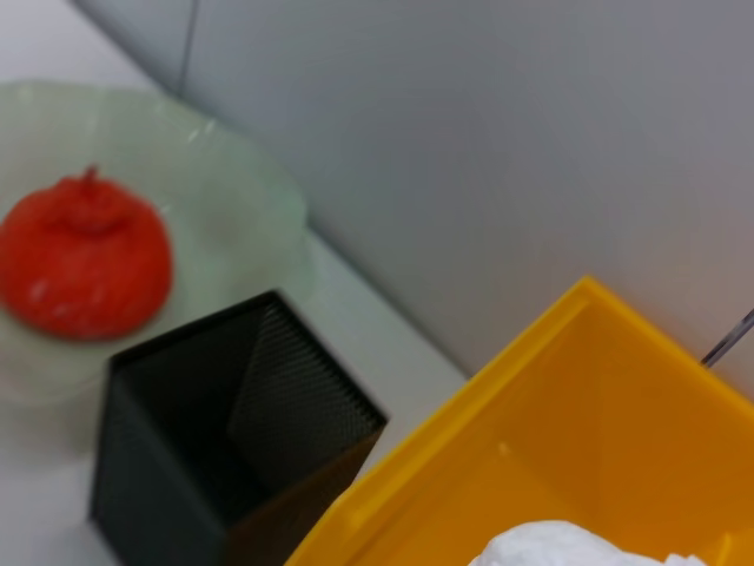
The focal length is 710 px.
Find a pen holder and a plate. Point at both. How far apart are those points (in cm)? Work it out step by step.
Pen holder: pixel (177, 472), depth ≈ 22.0 cm
Plate: pixel (224, 189), depth ≈ 43.1 cm
Gap across the image ≈ 12.0 cm
Depth gap = 43.1 - 22.0 = 21.1 cm
Total distance = √(gap across the image² + depth gap²) = √(12.0² + 21.1²) = 24.3 cm
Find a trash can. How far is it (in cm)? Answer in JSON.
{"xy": [566, 413], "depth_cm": 38.2}
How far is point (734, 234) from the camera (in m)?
0.33
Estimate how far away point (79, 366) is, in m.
0.35
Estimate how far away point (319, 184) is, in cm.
48.9
